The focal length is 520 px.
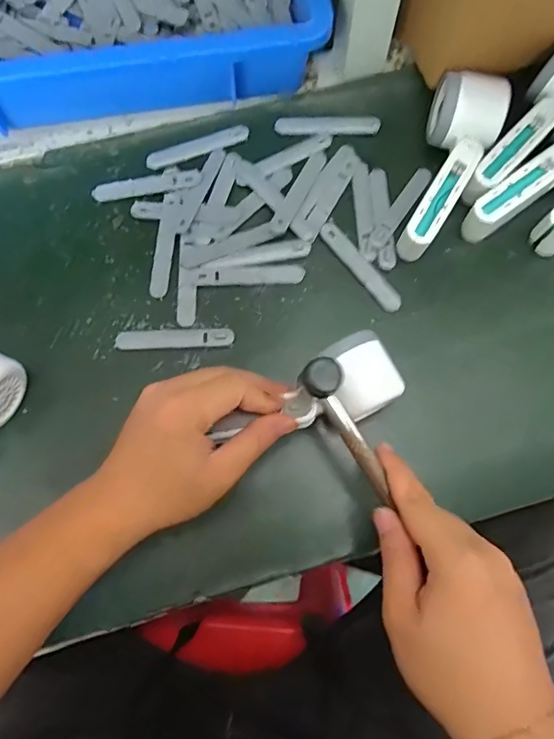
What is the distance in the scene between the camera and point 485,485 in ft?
1.304

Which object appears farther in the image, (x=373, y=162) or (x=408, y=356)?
(x=373, y=162)

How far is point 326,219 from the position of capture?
0.456 meters

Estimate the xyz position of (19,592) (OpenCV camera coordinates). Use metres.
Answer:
(-0.149, 0.128, 0.299)

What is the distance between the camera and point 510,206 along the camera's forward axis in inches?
16.58

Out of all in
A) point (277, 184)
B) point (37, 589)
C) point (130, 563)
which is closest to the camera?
point (37, 589)

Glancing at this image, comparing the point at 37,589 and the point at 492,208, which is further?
the point at 492,208

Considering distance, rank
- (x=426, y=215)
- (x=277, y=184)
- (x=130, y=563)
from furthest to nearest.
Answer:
(x=277, y=184), (x=426, y=215), (x=130, y=563)

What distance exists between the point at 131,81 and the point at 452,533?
1.400ft

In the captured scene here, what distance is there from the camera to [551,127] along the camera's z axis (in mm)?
439

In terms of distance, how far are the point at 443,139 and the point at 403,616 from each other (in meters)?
0.379

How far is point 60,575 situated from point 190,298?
9.15 inches

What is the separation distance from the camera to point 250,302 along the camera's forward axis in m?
0.441

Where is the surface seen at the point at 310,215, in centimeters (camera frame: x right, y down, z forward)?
(2.9, -13.5, 45.5)

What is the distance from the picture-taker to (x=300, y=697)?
412mm

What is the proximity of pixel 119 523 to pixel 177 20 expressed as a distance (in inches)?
17.38

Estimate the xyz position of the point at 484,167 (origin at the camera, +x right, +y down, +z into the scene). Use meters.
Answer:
(0.173, -0.168, 0.432)

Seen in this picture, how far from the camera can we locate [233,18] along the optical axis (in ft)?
1.564

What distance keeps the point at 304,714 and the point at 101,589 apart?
0.184 meters

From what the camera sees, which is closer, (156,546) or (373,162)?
(156,546)

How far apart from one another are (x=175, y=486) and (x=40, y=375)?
183mm

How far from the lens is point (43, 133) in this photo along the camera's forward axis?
47.8cm

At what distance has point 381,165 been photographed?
1.545 feet
